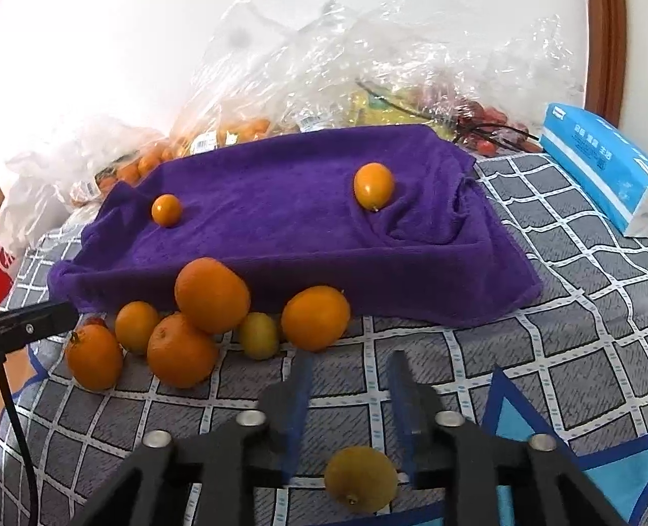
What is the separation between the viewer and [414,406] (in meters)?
0.078

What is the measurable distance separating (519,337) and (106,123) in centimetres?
51.7

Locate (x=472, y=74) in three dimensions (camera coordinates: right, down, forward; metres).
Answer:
(0.178, -0.240, 0.307)

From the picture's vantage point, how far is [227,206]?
0.285 m

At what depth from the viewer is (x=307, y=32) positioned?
349mm

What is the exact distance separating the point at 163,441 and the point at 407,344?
0.115 meters

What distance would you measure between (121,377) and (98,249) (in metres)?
0.144

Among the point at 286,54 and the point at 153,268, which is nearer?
the point at 153,268

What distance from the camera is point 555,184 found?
22.1 centimetres

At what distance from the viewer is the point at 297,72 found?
0.360 m

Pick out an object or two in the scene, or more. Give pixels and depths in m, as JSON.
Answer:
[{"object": "big orange", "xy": [212, 295], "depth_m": 0.139}, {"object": "purple towel", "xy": [293, 239], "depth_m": 0.229}, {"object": "small yellow-green fruit", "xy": [257, 335], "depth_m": 0.155}, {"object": "checked bedspread", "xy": [598, 350], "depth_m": 0.109}, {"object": "small yellow fruit", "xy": [360, 478], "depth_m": 0.089}]

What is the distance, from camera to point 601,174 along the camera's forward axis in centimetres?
18.2

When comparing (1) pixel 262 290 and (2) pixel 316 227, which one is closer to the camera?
(1) pixel 262 290

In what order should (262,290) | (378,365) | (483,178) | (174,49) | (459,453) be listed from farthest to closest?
(174,49)
(483,178)
(262,290)
(378,365)
(459,453)

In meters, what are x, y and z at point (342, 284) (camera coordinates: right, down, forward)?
(0.009, 0.011, 0.161)

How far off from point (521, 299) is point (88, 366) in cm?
25.5

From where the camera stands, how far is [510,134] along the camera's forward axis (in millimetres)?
294

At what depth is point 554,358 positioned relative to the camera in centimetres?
11.7
